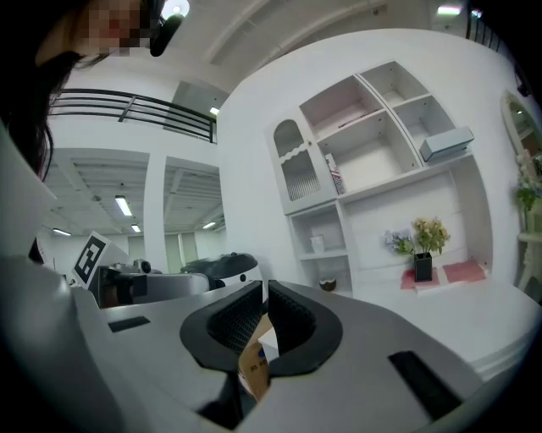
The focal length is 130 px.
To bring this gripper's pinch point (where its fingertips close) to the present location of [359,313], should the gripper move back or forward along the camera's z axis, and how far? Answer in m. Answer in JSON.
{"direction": "back", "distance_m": 0.055}

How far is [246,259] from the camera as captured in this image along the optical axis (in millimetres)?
925

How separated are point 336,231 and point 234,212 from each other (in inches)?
47.32

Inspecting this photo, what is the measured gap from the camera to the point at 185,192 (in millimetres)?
2549

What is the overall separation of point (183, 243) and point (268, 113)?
675.1 centimetres

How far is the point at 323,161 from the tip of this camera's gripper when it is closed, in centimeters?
62.4

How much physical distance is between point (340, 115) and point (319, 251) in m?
0.938

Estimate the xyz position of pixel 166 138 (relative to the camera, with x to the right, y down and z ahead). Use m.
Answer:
(-1.403, -1.053, 1.274)

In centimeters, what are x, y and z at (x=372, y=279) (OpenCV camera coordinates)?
(59.6, 37.2, 59.1)

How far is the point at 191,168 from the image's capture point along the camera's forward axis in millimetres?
1691

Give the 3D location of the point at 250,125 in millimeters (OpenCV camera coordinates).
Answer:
(-253, -1119, 1369)

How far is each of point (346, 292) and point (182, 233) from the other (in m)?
7.146

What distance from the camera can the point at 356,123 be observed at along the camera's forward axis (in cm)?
46.7

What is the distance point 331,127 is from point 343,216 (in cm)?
67.3

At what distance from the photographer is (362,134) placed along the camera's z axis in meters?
0.536

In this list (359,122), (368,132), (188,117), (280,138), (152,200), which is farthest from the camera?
(188,117)

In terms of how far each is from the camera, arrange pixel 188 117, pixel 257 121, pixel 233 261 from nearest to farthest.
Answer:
pixel 233 261
pixel 257 121
pixel 188 117

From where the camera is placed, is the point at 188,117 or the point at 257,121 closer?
the point at 257,121

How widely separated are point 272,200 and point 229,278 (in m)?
0.728

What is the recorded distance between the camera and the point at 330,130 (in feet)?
2.493

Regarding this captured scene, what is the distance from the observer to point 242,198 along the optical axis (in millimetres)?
1447

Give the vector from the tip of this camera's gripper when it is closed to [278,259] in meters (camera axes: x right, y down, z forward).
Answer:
(0.072, 0.329, 0.998)

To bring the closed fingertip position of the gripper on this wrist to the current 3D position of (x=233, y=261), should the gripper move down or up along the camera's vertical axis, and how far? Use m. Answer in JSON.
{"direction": "down", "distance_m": 0.258}

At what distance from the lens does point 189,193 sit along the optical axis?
8.699 feet

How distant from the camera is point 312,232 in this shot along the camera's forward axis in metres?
0.872
